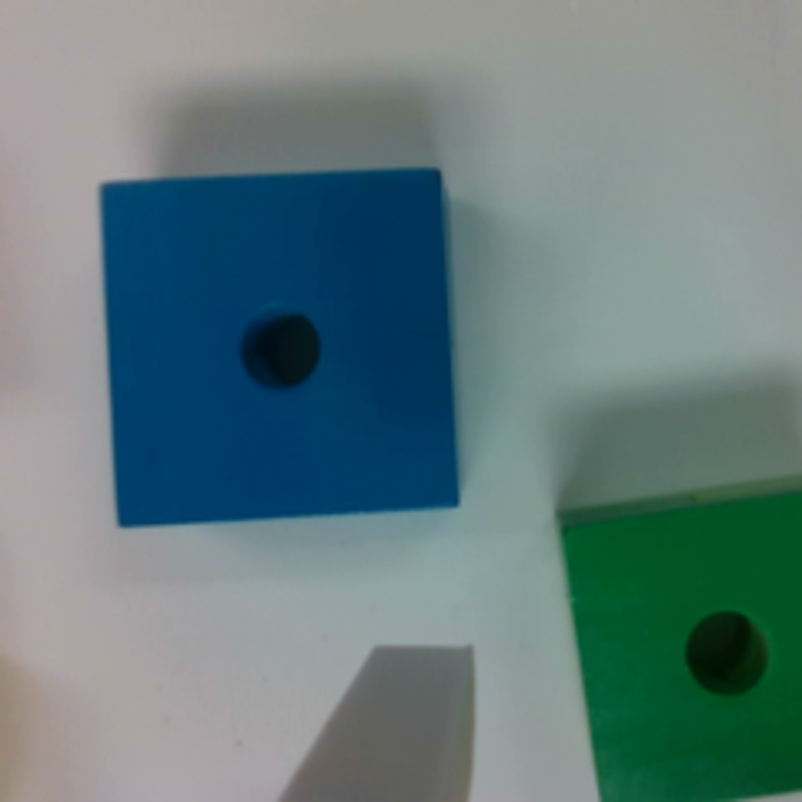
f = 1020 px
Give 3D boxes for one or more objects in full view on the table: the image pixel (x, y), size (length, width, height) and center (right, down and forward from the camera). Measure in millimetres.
1. blue cube: [282, 345], [68, 68, 29], [-22, -11, 225] mm

